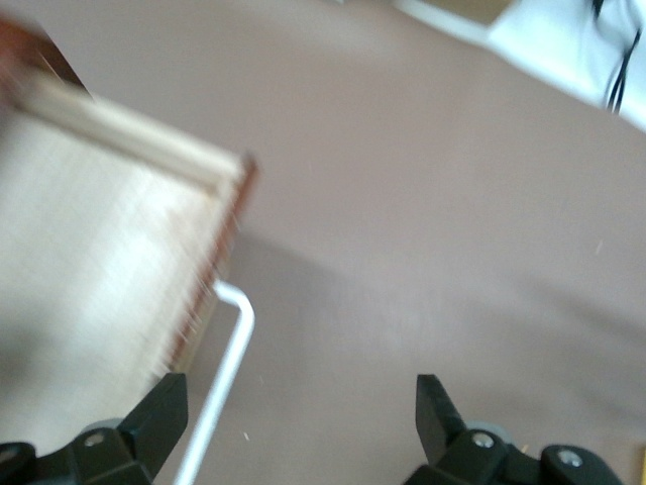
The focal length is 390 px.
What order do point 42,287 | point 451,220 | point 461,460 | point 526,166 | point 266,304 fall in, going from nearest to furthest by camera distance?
point 461,460 → point 42,287 → point 266,304 → point 451,220 → point 526,166

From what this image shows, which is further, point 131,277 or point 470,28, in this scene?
point 470,28

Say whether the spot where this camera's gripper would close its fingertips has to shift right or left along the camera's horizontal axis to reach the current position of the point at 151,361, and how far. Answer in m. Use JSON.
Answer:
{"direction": "left", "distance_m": 0.101}

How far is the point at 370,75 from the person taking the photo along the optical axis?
18.79 inches

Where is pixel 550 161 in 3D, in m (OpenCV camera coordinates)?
(0.293, -0.112, 0.507)

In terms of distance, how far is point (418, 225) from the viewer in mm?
456

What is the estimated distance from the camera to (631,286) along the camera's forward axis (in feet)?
1.633

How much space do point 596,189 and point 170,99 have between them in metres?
0.542

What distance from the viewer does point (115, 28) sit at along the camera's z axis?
1.395 ft

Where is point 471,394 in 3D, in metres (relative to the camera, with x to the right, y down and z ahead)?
(0.162, 0.164, 0.432)

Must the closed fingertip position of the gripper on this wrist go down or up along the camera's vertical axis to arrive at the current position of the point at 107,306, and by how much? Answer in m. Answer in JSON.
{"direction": "up", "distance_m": 0.023}

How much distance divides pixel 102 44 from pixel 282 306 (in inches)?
13.48

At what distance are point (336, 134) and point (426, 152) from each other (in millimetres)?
112

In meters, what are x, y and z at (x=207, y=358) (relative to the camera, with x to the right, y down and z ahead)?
(-0.118, 0.110, 0.388)

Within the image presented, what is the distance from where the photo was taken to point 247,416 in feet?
1.263

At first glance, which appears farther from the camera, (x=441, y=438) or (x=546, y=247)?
(x=546, y=247)

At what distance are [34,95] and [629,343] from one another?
642mm

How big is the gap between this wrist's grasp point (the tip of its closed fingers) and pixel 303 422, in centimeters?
25.7

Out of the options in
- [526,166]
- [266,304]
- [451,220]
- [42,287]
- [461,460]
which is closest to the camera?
[461,460]

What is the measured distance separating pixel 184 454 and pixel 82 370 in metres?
0.173

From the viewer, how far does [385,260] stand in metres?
0.441

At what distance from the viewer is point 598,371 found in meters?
0.468

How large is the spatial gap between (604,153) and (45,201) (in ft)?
2.066

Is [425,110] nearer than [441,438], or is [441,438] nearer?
[441,438]

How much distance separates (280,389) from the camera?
1.297 feet

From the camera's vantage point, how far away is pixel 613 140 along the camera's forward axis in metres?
0.532

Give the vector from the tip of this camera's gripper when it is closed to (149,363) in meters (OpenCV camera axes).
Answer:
(-0.102, 0.012, 0.084)
